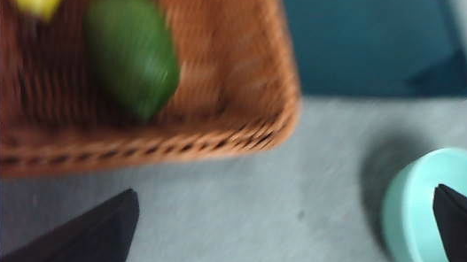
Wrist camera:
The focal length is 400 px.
Q1. How far are you from the wicker basket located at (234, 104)? Measure from the fingertips. (in millimeters) No need to be exact.
A1. 181

